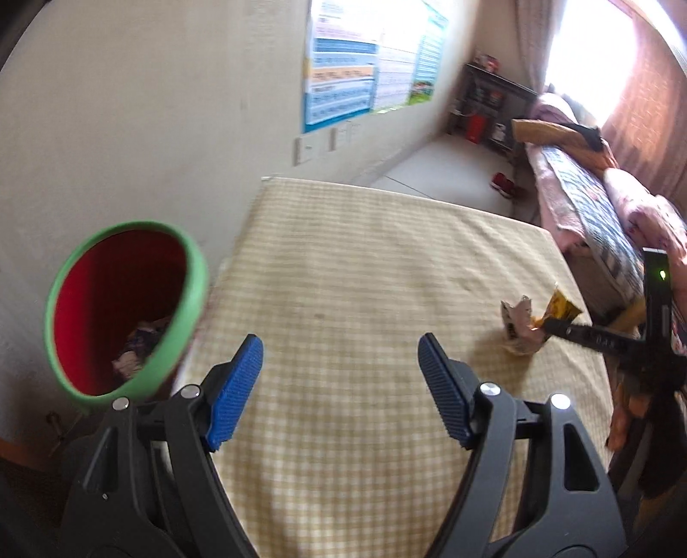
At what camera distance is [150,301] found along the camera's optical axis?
1.157ft

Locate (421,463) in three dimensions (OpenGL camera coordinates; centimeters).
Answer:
(6.6, -16.1, -16.9)

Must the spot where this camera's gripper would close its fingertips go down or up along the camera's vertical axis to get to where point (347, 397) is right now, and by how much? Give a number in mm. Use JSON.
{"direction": "down", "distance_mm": 73}

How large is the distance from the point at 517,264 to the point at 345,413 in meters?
0.33

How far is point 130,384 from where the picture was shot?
5.94 inches

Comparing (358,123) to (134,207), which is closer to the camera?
(134,207)

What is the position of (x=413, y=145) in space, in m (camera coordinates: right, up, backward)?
(0.457, 0.795, -1.522)

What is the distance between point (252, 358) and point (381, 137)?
1205mm

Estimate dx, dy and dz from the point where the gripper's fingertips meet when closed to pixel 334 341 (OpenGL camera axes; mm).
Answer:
(-7, -31, -108)

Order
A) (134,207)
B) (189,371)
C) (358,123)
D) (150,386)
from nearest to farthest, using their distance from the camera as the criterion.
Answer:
(150,386), (189,371), (134,207), (358,123)

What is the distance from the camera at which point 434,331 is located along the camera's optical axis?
25.6 cm

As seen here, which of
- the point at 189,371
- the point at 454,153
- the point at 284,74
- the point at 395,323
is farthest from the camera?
the point at 454,153

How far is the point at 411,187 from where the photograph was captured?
1307 millimetres

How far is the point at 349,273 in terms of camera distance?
293mm

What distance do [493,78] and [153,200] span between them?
105.39 inches

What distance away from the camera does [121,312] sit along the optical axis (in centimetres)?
31.9

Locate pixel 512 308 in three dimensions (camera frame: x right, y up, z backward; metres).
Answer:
(0.186, -0.042, -0.244)

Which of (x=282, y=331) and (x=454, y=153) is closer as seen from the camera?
(x=282, y=331)

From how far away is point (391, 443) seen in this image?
181 millimetres

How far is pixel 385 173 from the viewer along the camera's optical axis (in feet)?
4.43

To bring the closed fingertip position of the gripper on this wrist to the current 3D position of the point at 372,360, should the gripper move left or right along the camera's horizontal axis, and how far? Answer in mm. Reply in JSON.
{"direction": "right", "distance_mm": 28}

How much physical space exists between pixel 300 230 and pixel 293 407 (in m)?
0.21

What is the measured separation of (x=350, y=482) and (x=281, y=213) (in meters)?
0.32

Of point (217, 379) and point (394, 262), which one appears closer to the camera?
point (217, 379)

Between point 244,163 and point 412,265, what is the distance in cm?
47.5

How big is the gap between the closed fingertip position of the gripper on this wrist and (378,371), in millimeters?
113

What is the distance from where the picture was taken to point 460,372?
0.266 ft
